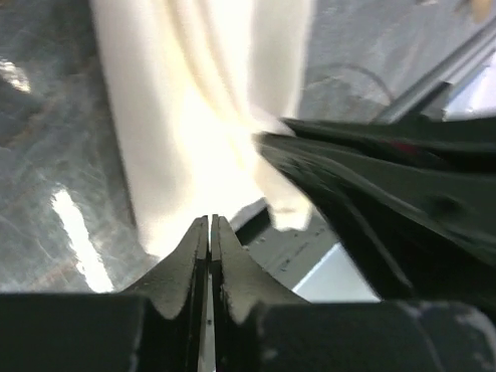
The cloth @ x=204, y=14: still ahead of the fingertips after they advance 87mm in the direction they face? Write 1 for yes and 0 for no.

0

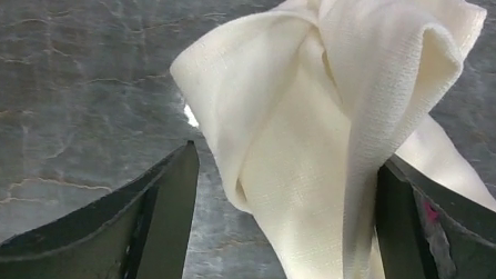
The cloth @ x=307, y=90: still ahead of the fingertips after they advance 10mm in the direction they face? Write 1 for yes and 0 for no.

1

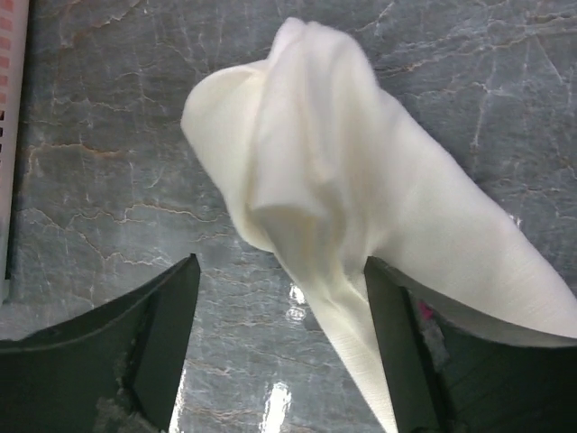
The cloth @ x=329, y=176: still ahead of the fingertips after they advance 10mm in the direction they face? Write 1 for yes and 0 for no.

1

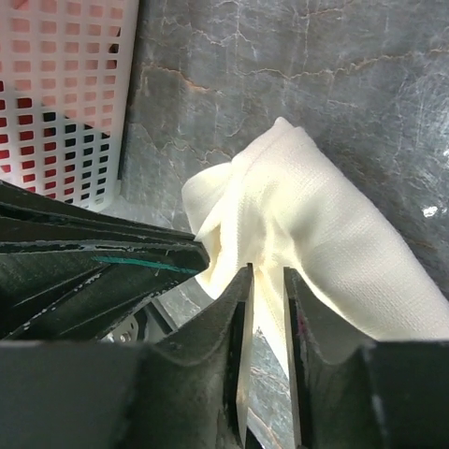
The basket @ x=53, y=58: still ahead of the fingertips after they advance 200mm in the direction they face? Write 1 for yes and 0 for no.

0

